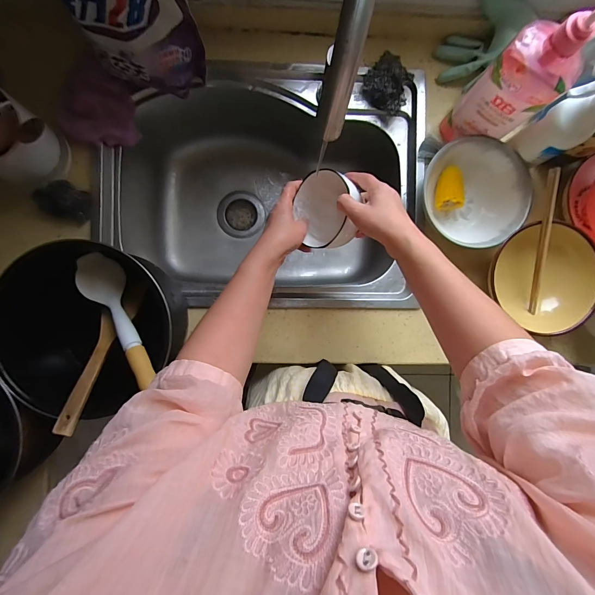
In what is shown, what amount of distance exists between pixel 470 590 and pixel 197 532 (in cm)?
15.2

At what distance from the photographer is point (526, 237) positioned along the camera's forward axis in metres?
0.51

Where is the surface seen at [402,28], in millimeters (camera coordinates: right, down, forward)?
(174, -444, 518)

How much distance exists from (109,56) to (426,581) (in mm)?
696

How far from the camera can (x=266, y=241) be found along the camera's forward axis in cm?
40.6

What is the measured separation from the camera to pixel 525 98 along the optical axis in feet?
1.34

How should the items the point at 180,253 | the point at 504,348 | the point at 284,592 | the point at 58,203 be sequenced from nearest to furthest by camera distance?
the point at 284,592 < the point at 504,348 < the point at 58,203 < the point at 180,253

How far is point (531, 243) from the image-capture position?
511 millimetres

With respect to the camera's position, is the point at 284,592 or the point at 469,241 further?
the point at 469,241

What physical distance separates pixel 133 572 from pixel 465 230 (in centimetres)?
59.5

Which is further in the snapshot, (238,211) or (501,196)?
(238,211)

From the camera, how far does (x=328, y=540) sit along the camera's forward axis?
181 mm

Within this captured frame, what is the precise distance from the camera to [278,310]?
0.56 meters

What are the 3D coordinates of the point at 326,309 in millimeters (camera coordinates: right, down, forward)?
(52, 22, 556)

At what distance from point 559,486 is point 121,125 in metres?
0.71

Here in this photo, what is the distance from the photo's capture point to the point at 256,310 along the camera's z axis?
39.2 centimetres

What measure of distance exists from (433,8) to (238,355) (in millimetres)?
610

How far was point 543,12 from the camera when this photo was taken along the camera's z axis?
51.2cm

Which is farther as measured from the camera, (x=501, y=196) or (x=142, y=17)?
(x=501, y=196)

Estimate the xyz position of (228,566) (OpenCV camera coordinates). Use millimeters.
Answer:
(-37, 146, 169)

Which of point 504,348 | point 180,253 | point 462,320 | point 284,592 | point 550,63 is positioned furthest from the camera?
point 180,253

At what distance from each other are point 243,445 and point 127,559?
11.3 centimetres

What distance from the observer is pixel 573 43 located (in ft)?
1.13
